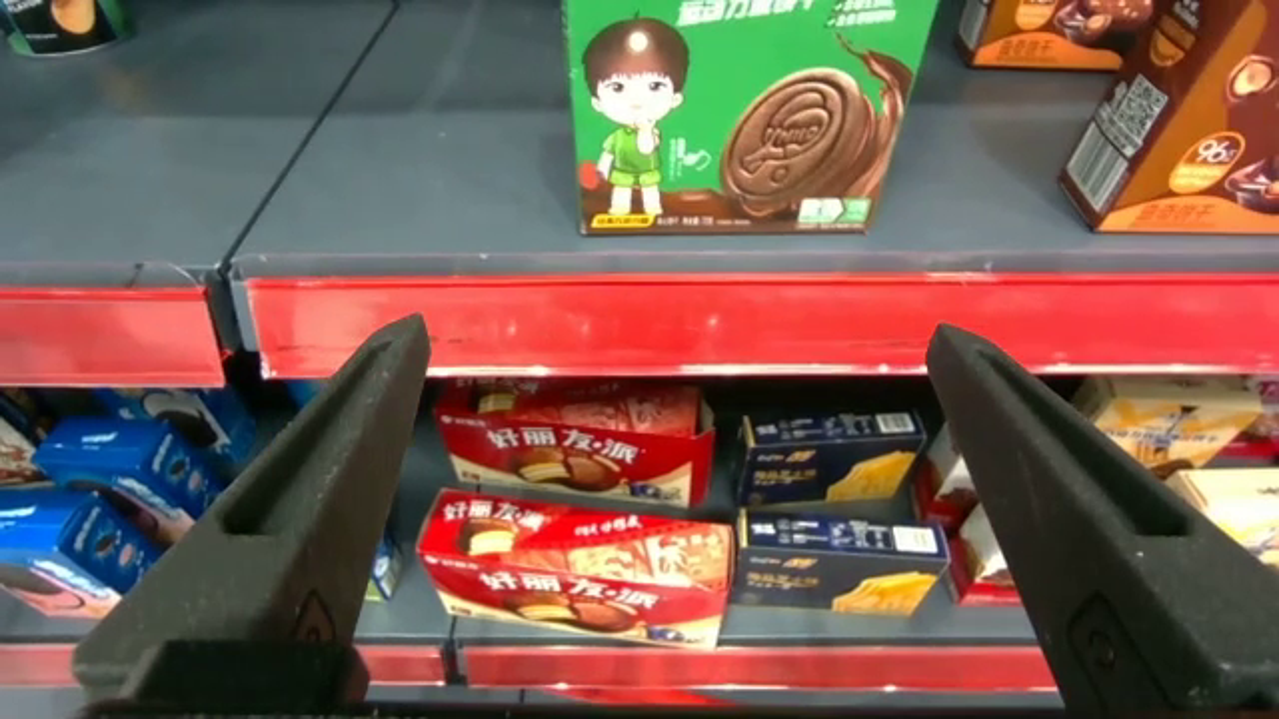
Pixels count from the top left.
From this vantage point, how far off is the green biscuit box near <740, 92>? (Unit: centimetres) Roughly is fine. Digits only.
21
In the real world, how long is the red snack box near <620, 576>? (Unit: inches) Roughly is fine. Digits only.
9
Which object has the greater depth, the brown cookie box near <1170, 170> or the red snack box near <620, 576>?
red snack box
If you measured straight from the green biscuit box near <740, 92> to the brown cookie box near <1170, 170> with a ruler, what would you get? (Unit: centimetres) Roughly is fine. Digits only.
15
